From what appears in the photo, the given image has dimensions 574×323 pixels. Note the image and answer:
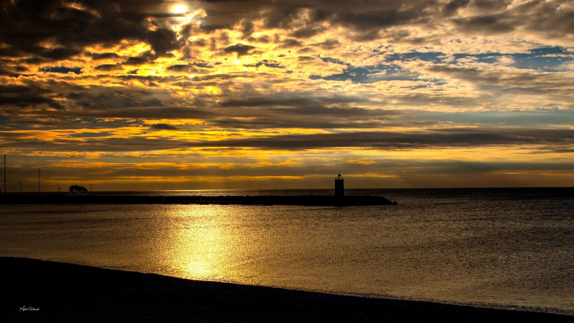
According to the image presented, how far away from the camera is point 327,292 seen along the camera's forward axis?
15.9 m

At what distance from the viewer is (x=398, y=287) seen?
55.8 ft

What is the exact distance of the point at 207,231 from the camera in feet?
136

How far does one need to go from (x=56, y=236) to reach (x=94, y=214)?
35.2 meters

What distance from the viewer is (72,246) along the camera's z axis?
29.5 m

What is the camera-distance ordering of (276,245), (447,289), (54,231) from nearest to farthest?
(447,289) → (276,245) → (54,231)

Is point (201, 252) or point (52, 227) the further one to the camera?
point (52, 227)

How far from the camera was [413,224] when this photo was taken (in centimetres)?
4806

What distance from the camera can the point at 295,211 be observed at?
240 ft

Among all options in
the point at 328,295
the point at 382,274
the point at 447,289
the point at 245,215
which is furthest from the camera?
the point at 245,215

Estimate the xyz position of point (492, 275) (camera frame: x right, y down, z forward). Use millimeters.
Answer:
(8967, 4956, 19828)

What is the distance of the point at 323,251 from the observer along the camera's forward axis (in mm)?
27641

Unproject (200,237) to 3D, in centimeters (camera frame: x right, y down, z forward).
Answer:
(-691, 603, 3622)

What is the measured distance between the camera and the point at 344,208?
79938 mm

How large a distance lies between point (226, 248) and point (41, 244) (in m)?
12.5

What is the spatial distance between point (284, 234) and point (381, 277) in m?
19.6

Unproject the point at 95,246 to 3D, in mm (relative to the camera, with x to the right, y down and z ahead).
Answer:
(-12542, 5543, 29766)

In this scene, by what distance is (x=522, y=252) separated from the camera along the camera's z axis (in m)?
27.6

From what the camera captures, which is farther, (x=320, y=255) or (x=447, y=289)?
(x=320, y=255)

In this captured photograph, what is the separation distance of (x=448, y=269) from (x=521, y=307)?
747 cm

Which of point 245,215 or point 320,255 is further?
point 245,215

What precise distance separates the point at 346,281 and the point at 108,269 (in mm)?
9642

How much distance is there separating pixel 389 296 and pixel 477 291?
3595mm
